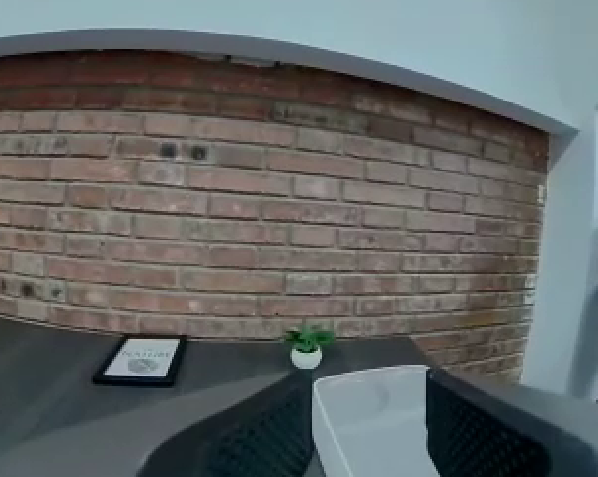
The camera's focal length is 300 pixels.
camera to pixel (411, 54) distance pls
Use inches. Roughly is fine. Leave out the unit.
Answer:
22
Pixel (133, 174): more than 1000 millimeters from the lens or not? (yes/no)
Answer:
No
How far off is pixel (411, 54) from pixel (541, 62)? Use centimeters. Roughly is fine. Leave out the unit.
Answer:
44
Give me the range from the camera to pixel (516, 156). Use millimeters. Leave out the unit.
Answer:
753
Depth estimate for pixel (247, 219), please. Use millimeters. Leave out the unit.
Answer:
701
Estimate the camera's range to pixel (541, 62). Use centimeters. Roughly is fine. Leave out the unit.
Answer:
59
